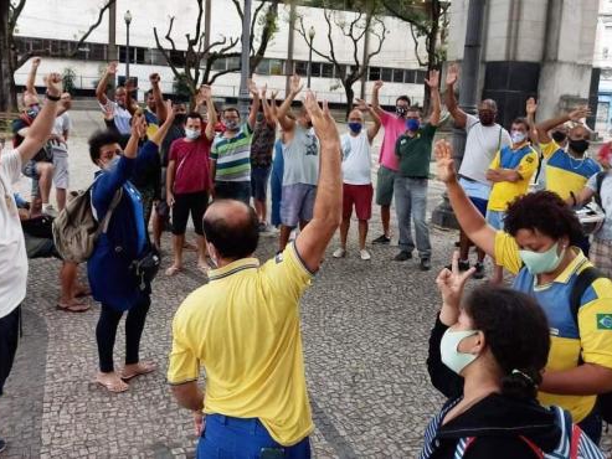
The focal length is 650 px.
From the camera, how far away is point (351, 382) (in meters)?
4.44

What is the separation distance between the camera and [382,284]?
265 inches

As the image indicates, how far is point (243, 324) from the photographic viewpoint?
2164mm

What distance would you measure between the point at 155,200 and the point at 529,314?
5.98m

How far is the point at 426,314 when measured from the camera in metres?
5.88

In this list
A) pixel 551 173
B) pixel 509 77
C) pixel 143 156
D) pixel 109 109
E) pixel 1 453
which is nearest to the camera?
pixel 1 453

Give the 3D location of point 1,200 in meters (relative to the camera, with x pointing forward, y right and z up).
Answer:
(3.21, -1.49, 0.14)

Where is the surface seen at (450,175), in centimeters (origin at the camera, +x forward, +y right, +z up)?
(304, 67, 25)

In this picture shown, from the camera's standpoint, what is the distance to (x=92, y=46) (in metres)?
43.2

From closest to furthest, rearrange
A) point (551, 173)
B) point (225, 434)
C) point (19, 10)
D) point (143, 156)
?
point (225, 434)
point (143, 156)
point (551, 173)
point (19, 10)

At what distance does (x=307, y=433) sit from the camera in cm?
226

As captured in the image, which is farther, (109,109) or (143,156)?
(109,109)

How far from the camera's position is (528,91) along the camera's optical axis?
11241mm

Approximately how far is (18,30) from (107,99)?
3780cm

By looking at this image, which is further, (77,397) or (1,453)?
(77,397)

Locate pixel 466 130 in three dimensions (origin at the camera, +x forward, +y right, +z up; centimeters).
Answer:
(770, 190, 117)

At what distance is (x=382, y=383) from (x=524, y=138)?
3.20m

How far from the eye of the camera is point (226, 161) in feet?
24.4

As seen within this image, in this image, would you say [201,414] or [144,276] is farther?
[144,276]

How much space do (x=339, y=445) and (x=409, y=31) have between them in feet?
168

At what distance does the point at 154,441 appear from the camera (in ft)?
11.9

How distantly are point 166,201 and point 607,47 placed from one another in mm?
54413

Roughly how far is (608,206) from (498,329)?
3.87 m
